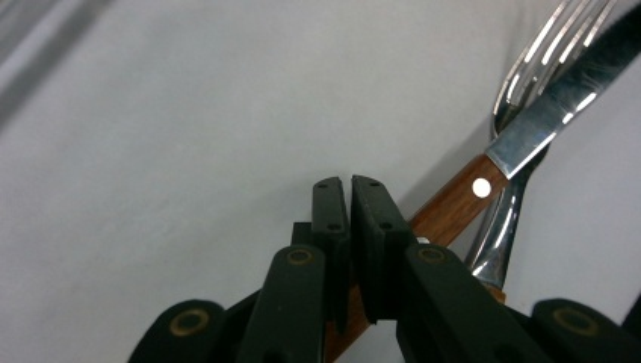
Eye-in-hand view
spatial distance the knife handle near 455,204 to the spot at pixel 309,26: 3.0 inches
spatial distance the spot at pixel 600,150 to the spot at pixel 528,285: 2.3 inches
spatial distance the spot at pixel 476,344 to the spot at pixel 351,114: 3.3 inches
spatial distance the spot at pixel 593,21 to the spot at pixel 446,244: 4.4 inches
